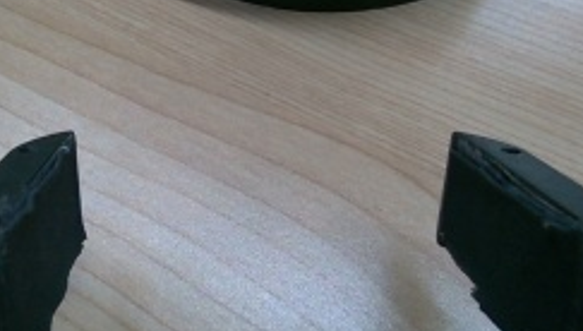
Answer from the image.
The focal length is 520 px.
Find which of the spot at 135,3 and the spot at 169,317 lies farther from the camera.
spot at 135,3
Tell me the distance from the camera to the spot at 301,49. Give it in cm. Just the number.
15
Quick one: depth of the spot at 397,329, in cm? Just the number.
12
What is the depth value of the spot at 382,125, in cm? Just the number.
14
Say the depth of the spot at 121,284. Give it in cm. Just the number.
12
